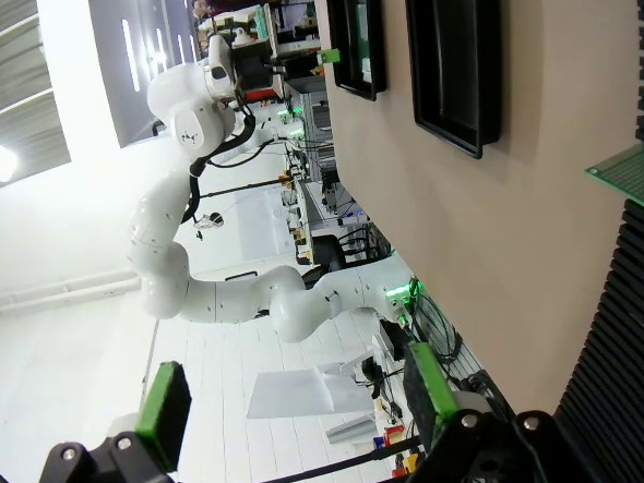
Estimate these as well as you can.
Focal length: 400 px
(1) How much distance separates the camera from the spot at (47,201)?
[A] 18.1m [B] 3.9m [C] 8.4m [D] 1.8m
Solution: [B]
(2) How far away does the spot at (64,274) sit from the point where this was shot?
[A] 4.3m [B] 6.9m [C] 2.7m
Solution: [A]
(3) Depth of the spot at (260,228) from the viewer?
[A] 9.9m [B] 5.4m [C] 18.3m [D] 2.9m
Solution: [D]
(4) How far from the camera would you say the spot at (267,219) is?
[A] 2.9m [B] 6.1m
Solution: [A]
